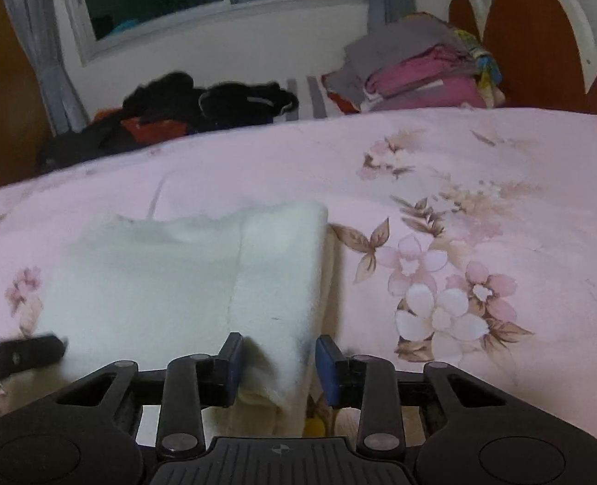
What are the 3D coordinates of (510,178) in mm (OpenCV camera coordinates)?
(215, -67, 298)

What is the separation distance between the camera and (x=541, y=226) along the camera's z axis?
24.3cm

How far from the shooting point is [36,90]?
1508 millimetres

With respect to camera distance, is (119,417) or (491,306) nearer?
(119,417)

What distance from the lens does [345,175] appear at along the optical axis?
32.9 cm

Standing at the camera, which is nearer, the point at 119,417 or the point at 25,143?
the point at 119,417

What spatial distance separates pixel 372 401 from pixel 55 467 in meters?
0.068

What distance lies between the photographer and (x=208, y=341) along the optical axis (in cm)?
14.3

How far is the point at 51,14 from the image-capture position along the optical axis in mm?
1273

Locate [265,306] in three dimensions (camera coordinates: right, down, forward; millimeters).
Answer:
(-15, 28, 151)

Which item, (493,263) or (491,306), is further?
(493,263)

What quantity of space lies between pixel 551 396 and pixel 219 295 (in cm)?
19.4

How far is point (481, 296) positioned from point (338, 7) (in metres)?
1.810

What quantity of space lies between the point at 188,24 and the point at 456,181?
181.4cm

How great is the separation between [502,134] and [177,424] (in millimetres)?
454

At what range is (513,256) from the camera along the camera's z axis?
0.738 feet

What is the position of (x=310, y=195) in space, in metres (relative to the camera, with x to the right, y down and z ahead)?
(0.011, -0.042, 0.311)

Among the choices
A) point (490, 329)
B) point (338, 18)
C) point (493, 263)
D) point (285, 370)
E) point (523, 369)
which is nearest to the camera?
point (285, 370)

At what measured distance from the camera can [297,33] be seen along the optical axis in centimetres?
158.4

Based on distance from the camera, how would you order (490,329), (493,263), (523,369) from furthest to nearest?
1. (493,263)
2. (490,329)
3. (523,369)

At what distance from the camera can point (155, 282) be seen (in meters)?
0.171

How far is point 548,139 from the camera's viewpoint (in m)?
0.354

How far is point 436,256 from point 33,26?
2.216 meters
